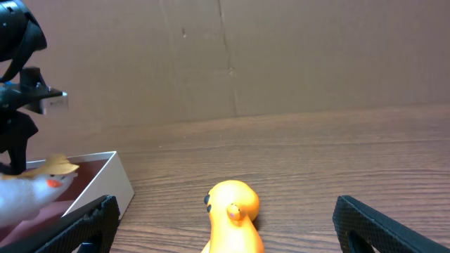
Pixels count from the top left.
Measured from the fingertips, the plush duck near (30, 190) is 13.7in away.
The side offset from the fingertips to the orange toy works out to 0.4in right.
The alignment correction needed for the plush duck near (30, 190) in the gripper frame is 10.5in left and 5.5in down.
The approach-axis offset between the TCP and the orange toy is 5.6in.
